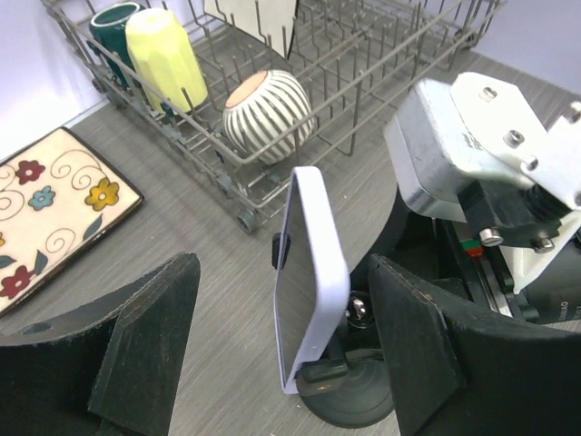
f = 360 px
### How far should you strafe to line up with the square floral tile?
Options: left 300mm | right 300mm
left 300mm

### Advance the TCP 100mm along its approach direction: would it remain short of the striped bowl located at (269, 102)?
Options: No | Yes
Yes

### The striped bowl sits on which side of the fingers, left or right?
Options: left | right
left

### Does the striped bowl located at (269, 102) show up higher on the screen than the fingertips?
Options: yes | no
yes

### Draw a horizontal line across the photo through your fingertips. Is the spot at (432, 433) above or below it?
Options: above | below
below

